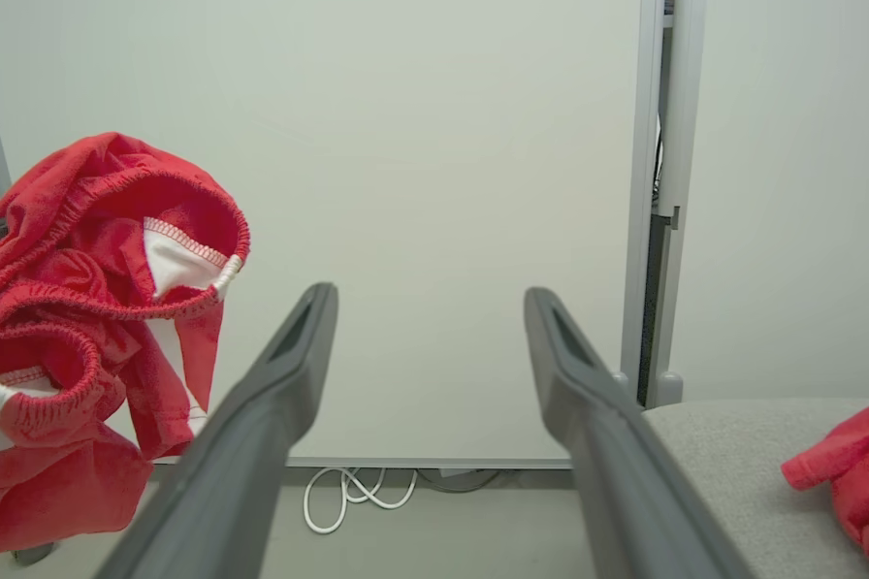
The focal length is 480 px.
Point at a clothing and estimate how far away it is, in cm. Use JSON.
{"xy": [65, 333], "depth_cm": 18.7}
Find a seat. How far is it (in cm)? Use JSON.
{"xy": [733, 436], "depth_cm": 41.0}
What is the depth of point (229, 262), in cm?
23.0
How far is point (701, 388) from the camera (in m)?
0.75
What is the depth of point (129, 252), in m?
0.21
